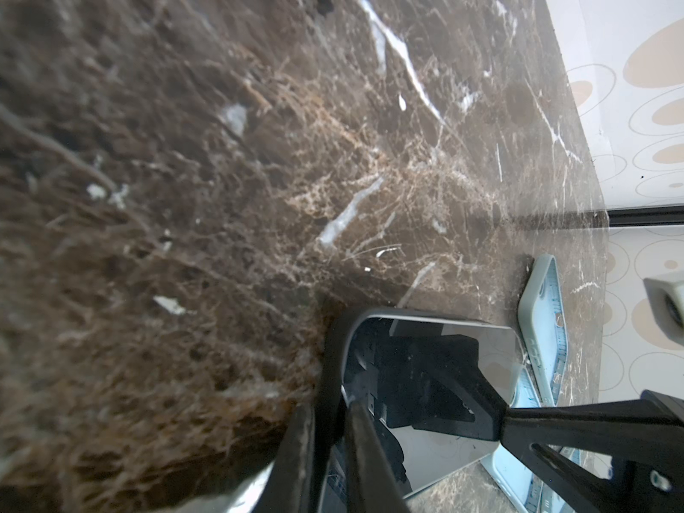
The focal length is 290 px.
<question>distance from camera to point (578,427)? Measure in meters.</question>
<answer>0.161 m</answer>
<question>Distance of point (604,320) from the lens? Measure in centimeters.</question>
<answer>68.6 cm</answer>
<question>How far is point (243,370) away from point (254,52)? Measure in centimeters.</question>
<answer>8.7 cm</answer>
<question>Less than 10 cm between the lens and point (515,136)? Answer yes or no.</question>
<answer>No</answer>
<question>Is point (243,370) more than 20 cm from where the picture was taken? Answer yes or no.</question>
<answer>No</answer>
